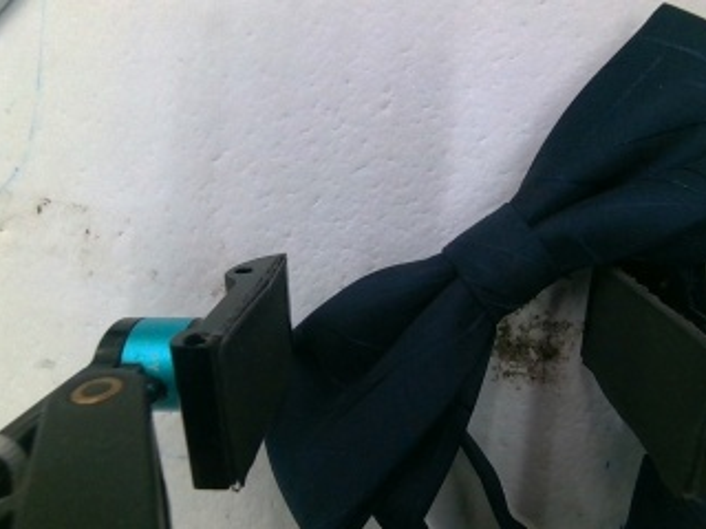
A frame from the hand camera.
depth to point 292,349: 9.5 cm.
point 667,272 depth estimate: 7.3 cm.
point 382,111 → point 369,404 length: 6.8 cm.
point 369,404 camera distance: 8.2 cm.
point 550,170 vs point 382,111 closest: Point 550,170.
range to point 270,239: 12.0 cm.
